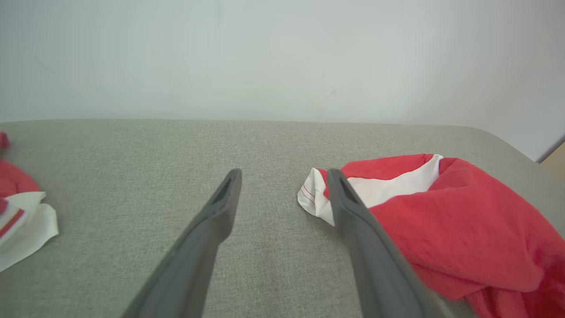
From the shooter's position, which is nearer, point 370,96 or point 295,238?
point 295,238

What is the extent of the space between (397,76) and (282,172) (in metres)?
0.447

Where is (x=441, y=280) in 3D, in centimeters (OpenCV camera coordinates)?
(11.4, 9.1, 14.7)

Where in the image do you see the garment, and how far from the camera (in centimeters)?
[463, 229], 14.9 centimeters

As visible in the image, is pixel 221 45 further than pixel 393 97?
No

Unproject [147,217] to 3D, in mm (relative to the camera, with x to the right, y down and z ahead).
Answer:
(-113, 55, 181)

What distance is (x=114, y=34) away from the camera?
1.157 feet

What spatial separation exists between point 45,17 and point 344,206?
1.696 feet

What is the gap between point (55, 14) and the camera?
317 millimetres

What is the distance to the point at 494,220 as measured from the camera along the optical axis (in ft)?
0.487

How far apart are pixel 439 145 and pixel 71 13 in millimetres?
651

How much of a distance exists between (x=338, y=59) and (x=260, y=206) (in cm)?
38.9

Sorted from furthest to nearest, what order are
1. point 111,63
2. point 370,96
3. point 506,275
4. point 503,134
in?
point 503,134 → point 370,96 → point 111,63 → point 506,275

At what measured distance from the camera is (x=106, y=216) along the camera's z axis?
17.7cm

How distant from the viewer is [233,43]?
0.402 m

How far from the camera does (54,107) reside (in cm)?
39.7

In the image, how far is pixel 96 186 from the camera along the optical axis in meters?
0.199

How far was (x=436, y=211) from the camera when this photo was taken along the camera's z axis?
163 mm
